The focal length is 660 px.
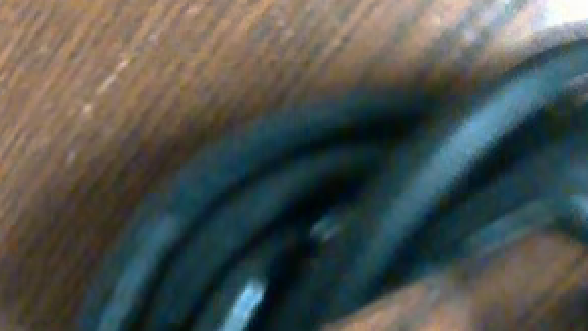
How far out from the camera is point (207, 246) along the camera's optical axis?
0.282 feet

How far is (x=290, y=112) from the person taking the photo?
0.298ft

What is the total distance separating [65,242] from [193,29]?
3.6 centimetres

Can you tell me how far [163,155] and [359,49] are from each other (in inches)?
1.22

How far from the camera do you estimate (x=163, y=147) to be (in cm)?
9.3

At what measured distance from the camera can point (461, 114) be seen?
0.280 ft

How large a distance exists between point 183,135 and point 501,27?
0.149 ft

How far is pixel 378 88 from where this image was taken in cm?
9.4

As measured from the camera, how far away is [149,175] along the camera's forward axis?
9.3 cm

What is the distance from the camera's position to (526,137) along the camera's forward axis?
8.6 centimetres

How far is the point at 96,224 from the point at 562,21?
70 millimetres

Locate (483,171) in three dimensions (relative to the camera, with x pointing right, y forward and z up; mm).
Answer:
(23, 86, -1)

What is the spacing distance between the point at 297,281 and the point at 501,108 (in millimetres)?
33

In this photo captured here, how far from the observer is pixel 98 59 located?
0.298 feet

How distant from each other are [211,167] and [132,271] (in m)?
0.017

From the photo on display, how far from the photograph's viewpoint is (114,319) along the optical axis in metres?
0.085

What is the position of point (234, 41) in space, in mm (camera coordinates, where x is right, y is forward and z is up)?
(-9, 92, 17)

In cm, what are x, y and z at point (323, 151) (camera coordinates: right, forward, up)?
(0.3, 8.9, 0.2)
